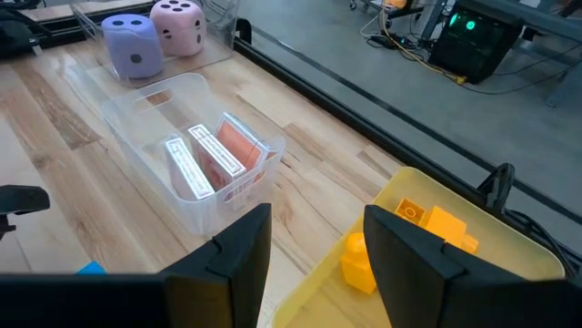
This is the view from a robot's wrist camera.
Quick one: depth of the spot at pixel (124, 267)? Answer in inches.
12.0

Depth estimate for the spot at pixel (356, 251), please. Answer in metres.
0.291

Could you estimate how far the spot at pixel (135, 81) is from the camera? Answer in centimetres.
51.7

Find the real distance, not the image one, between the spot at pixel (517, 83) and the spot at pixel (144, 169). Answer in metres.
3.223

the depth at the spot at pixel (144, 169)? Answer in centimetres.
35.6

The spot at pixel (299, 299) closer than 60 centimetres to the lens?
Yes.

